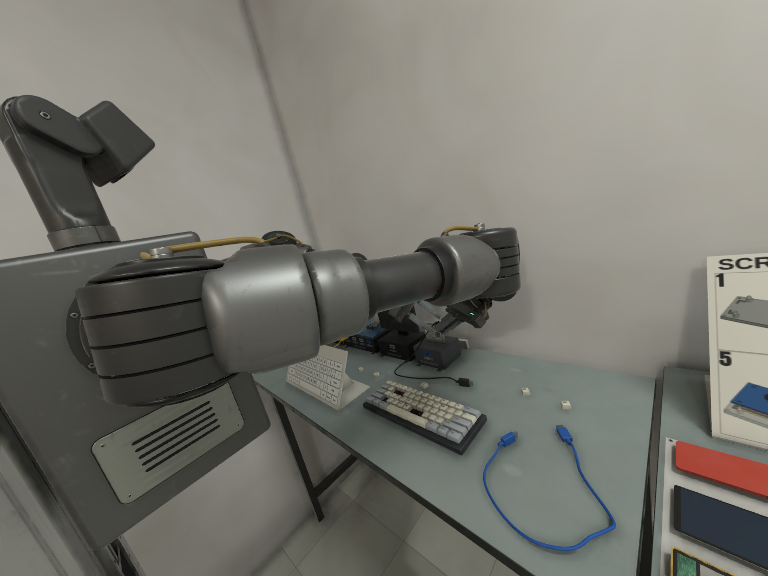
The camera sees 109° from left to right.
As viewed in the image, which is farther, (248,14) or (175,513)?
(248,14)

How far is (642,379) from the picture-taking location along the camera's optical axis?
603 mm

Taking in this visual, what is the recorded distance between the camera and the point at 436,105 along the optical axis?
78.6cm

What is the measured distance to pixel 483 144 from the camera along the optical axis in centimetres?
73.7

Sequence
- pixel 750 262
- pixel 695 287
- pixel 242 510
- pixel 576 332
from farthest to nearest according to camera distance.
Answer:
pixel 242 510 → pixel 576 332 → pixel 695 287 → pixel 750 262

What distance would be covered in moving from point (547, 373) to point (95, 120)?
38.11 inches

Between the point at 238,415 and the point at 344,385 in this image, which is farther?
the point at 344,385

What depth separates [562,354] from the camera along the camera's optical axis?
77.4cm

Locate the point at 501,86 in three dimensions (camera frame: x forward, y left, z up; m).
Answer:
(0.669, -0.286, 0.490)

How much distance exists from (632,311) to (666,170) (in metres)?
0.303

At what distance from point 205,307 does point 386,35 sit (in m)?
0.992

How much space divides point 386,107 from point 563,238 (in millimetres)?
670

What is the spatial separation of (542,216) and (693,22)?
1.227 ft

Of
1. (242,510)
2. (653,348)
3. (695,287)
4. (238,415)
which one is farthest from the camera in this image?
(242,510)

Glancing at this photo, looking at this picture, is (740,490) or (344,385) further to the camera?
(344,385)

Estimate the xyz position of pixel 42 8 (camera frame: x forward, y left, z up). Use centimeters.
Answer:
(78.8, 97.8, 80.0)

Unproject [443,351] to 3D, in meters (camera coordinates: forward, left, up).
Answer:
(0.823, -0.178, -0.190)

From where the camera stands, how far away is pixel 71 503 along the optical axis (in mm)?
239

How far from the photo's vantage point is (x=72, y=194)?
0.351 m

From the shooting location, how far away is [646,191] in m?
0.563

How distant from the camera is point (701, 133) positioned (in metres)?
0.494

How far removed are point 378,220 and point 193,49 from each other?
95.6 centimetres

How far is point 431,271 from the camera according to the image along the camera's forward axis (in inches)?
12.73
